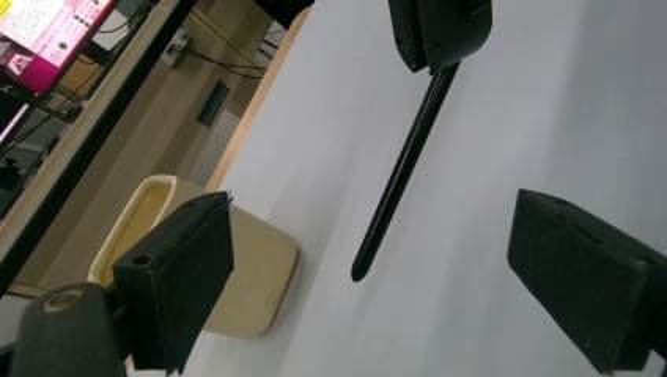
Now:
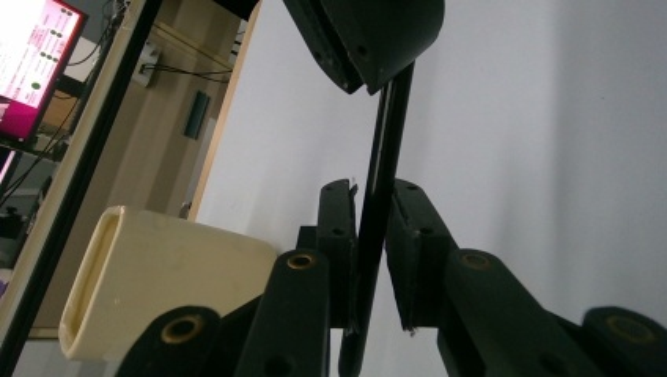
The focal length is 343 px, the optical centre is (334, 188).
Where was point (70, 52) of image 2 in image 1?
[102, 20]
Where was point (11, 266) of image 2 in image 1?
[2, 216]
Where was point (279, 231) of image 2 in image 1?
[299, 224]
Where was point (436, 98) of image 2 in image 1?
[475, 132]
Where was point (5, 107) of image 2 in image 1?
[28, 60]
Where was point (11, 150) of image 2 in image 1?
[25, 102]
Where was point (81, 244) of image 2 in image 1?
[75, 207]
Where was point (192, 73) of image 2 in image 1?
[217, 62]
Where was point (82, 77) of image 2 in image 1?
[109, 46]
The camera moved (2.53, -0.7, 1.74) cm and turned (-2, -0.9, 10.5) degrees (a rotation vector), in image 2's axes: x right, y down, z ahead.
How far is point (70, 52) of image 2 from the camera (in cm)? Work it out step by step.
Same point in image 1: (102, 20)
Lens distortion: small
With the camera's turn undone = (102, 20) rotated by (2, 0.9, -10.5) degrees = (78, 52)
Parallax in x = 78 - 70 = 8 px, too small to triangulate
Depth: about 141.9 cm
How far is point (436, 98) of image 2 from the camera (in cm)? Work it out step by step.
Same point in image 1: (475, 132)
Lens distortion: small
With the camera's turn undone = (475, 132) rotated by (2, 0.9, -10.5) degrees = (469, 94)
Parallax in x = 469 - 436 = 33 px
Pixels from centre = 469 - 334 = 135 px
Depth = (focal length * move right - pixels from centre * move ahead) / parallax = (343 * 2.53 - 135 * 1.74) / 33 = (867.79 - 234.9) / 33 = 632.89 / 33 = 19.2 cm
